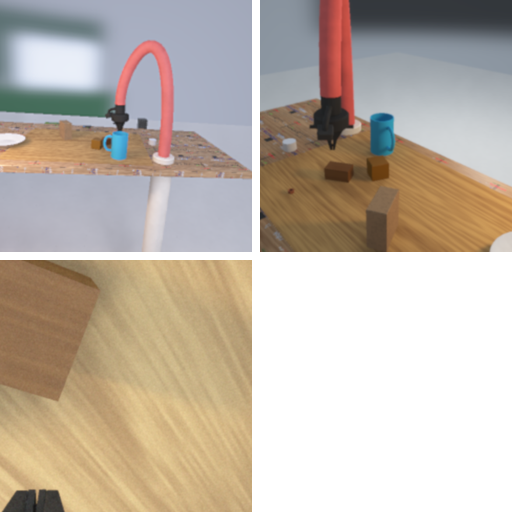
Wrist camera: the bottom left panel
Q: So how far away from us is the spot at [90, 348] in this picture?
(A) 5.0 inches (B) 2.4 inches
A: (A) 5.0 inches
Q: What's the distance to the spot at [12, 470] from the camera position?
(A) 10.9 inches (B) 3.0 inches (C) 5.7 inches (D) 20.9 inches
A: (C) 5.7 inches
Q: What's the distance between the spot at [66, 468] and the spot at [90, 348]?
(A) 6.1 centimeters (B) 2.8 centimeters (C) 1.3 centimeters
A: (A) 6.1 centimeters
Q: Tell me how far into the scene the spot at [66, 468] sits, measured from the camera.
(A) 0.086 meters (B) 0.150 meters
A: (B) 0.150 meters
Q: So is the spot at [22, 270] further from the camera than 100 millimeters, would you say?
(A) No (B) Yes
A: (A) No
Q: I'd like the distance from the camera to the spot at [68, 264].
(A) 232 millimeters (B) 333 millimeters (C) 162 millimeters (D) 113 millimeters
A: (D) 113 millimeters
